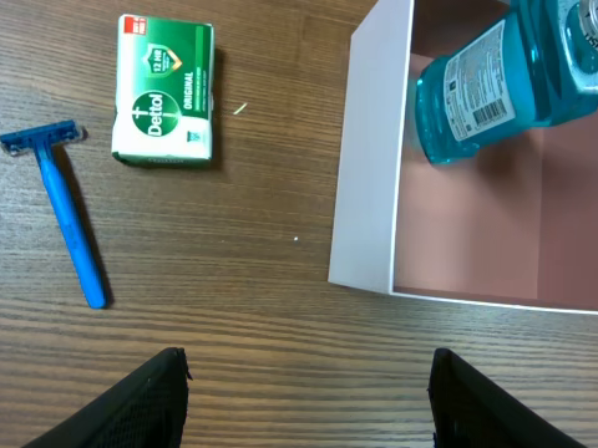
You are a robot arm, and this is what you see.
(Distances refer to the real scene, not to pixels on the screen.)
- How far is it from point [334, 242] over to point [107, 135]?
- approx. 16.5 cm
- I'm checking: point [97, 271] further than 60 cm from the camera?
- nope
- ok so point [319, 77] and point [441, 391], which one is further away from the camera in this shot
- point [319, 77]
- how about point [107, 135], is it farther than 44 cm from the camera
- nope
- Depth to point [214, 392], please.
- approx. 26.4 cm
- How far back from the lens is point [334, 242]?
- approx. 28.9 cm
